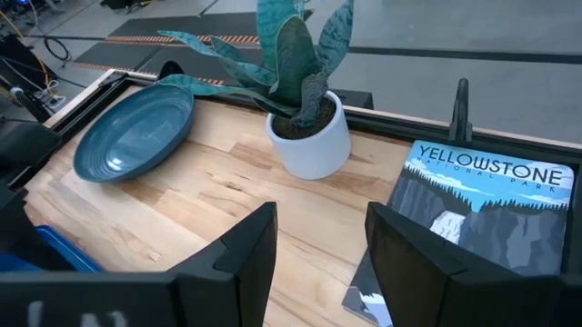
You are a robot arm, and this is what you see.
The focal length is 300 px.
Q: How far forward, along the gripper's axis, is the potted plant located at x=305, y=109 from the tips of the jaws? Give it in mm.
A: 220mm
